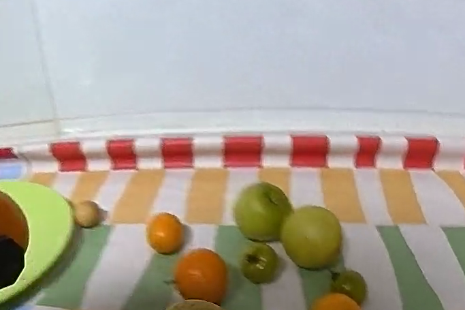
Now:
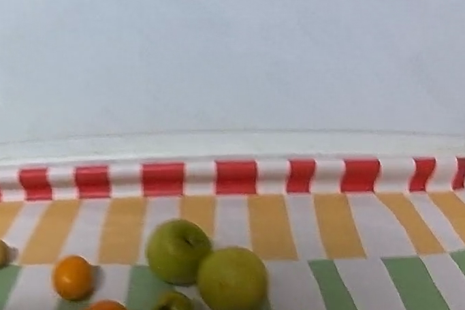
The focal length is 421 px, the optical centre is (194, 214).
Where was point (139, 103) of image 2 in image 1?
[221, 81]
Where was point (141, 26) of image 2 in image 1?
[224, 11]
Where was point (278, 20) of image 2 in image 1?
[347, 8]
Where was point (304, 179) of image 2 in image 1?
[371, 155]
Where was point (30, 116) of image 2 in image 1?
[118, 92]
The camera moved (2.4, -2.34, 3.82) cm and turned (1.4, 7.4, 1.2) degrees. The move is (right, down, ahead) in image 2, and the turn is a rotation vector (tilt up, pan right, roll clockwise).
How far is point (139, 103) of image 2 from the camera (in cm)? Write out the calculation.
Match in image 1: (221, 81)
Lens distortion: too large to triangulate
Estimated depth ~ 41.6 cm
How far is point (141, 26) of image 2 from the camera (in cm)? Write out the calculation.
Match in image 1: (224, 11)
Lens distortion: too large to triangulate
Estimated depth ~ 37.2 cm
